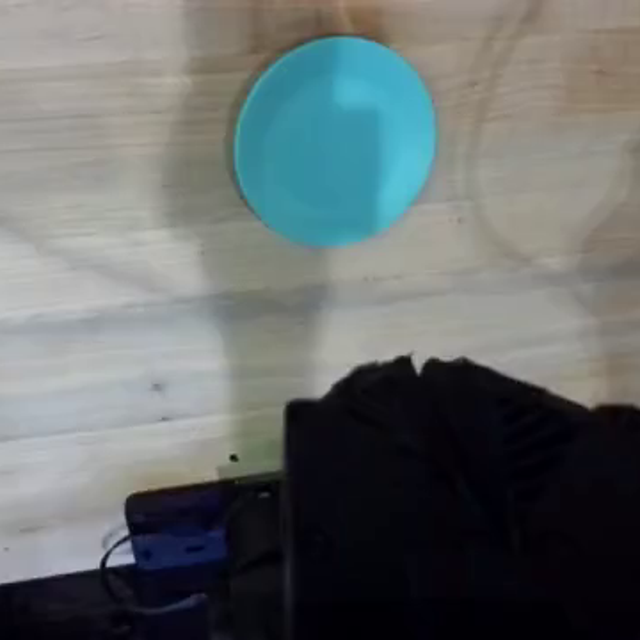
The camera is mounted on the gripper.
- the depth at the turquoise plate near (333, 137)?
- 36.2cm
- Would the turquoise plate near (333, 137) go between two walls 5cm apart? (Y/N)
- N
